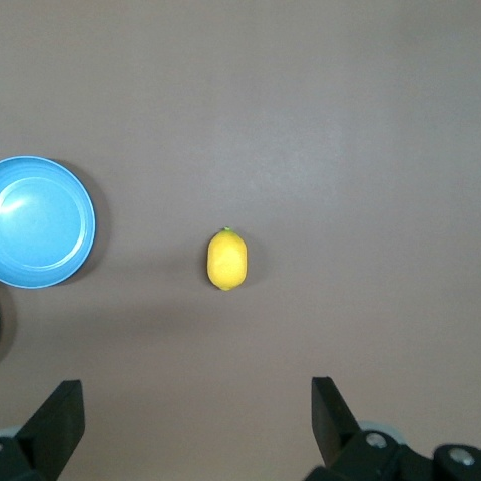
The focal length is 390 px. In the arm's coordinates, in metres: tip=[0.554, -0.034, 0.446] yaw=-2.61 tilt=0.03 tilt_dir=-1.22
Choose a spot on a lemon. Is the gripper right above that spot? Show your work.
Lemon: at (226, 248)
Going straight down, the gripper lands at: (212, 260)
Error right in the picture ≈ 0.022 m
Error up in the picture ≈ 0.017 m
Picture right, in the arm's axes = (cos(yaw), sin(yaw)) = (cos(-2.61), sin(-2.61)) = (-0.862, -0.507)
Picture up, in the arm's axes = (-sin(yaw), cos(yaw)) = (0.507, -0.862)
Move = error right × picture right + error up × picture up = 0.022 × (-0.862, -0.507) + 0.017 × (0.507, -0.862) = (-0.010, -0.026) m
Goal = tip + move = (0.554, -0.034) + (-0.010, -0.026) = (0.544, -0.060) m
Distance to move = √((-0.010)² + (-0.026)²) = 0.028 m
Lined up (within 0.02 m)? 0.028 ≥ 0.02, so no
